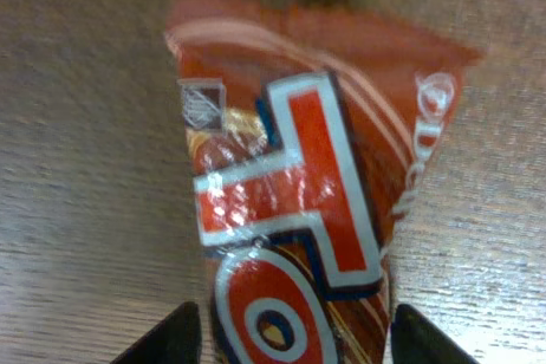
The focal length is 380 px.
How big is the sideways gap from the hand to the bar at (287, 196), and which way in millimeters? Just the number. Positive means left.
+1
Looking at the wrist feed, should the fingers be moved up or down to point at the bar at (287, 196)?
up
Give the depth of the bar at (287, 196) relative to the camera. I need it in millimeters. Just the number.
70
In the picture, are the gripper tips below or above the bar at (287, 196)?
below
